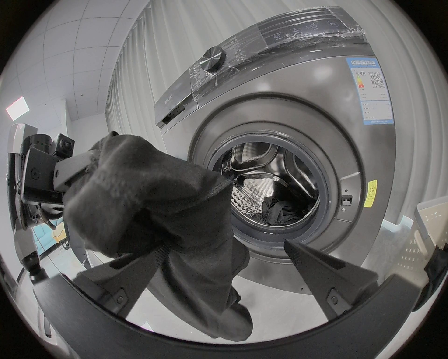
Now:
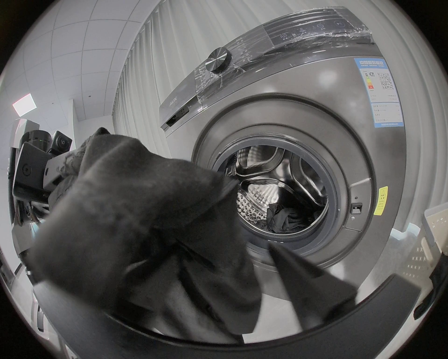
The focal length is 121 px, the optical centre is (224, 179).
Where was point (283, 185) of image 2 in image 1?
[278, 179]
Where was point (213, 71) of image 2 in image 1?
[207, 70]
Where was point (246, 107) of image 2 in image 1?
[240, 105]
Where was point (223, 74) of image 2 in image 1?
[218, 73]
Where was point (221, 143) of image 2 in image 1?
[217, 140]
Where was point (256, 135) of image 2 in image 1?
[250, 132]
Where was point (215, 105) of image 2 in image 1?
[210, 104]
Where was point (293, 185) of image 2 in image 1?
[287, 179]
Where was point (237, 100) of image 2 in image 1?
[232, 99]
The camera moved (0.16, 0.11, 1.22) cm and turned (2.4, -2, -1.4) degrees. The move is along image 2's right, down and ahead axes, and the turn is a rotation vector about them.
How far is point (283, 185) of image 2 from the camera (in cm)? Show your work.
In image 1: (278, 179)
Lens distortion: small
Corrected for the turn = (278, 179) rotated by (-2.4, 2, 1.4) degrees = (283, 186)
Disparity in y = 186 - 185 = 1 px, too small to triangulate
Depth by eye ≈ 49.8 cm
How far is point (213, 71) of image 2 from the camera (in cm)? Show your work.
In image 1: (207, 70)
Lens distortion: too large to triangulate
Depth by eye ≈ 18.9 cm
